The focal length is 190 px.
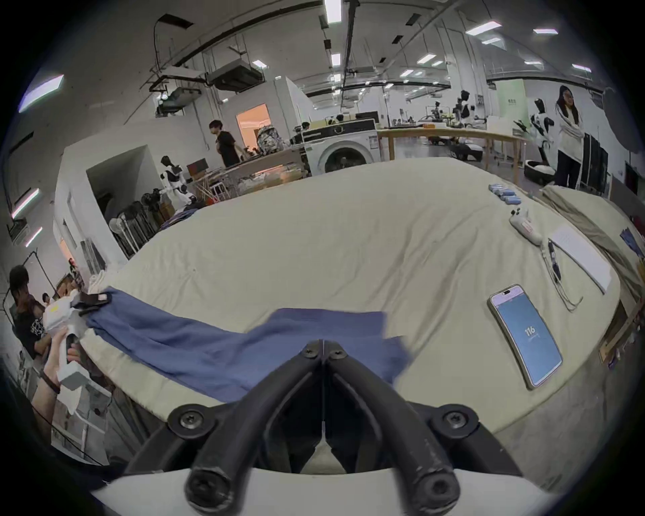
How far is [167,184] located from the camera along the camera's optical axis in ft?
9.275

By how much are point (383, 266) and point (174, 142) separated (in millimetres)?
6479

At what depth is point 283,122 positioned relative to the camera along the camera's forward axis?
5060 mm

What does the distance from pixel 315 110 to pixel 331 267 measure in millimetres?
8168

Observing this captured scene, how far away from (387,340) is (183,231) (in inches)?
41.36

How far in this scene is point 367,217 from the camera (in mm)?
483

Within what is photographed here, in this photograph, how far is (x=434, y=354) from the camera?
186mm

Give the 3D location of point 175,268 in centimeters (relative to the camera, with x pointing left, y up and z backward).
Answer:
(49.2, -3.6, -51.9)

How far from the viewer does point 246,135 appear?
5.376 metres

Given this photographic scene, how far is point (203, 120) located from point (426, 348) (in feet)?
23.706

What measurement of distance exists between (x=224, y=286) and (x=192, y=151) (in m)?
6.496

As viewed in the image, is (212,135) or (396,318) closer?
(396,318)

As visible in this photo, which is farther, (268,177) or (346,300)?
(268,177)

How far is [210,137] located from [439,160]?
259.59 inches

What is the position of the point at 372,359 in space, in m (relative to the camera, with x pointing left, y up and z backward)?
(-0.058, -0.118, -0.198)

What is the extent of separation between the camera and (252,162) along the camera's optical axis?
150.6 cm

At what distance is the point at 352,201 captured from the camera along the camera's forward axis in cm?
58.9

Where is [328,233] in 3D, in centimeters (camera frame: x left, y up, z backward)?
(-1.3, 6.0, -46.5)

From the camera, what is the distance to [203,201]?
136.40 inches

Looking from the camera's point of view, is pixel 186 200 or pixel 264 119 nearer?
pixel 186 200

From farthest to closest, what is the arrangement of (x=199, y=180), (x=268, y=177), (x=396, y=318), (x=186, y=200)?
1. (x=199, y=180)
2. (x=186, y=200)
3. (x=268, y=177)
4. (x=396, y=318)

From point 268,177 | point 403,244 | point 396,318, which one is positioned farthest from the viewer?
point 268,177

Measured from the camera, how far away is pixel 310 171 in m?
1.511
